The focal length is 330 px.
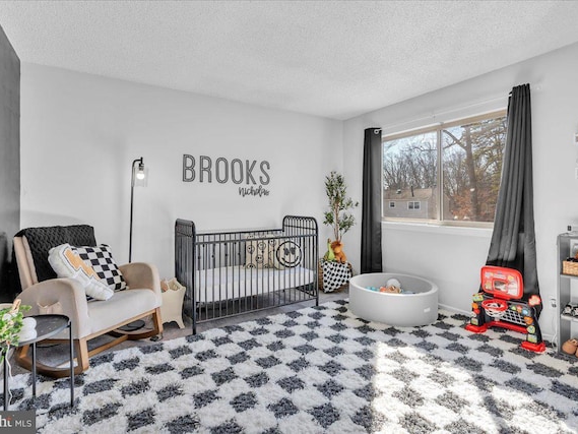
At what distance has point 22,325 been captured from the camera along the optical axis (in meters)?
1.36

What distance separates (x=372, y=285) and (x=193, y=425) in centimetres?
256

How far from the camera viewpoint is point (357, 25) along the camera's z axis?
227 cm

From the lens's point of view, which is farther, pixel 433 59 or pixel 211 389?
pixel 433 59

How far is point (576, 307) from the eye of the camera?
242 cm

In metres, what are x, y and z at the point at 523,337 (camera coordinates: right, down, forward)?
(1.94, 1.00, 2.71)

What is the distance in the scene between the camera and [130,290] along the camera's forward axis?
2.71 meters

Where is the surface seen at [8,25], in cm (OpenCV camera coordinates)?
(-196, -134, 231)

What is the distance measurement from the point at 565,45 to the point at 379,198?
7.33ft

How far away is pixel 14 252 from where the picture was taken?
2433 mm

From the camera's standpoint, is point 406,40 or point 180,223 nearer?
point 406,40

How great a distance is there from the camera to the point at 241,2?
2027 millimetres

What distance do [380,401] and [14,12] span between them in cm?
332

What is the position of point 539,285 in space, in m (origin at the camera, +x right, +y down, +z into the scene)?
(2.14, 0.58, 2.80)

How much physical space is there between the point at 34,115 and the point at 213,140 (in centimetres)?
166

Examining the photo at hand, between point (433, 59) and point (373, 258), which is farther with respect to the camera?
point (373, 258)

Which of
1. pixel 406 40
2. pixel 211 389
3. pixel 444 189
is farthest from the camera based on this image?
pixel 444 189

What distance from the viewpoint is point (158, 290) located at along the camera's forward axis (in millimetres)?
2753

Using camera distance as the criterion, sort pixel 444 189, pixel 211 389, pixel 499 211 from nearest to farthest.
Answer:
pixel 211 389
pixel 499 211
pixel 444 189

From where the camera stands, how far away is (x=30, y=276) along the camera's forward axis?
2.36 meters

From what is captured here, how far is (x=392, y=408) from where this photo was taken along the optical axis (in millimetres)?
1796

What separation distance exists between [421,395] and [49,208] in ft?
11.0

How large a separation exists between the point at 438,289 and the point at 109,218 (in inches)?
135
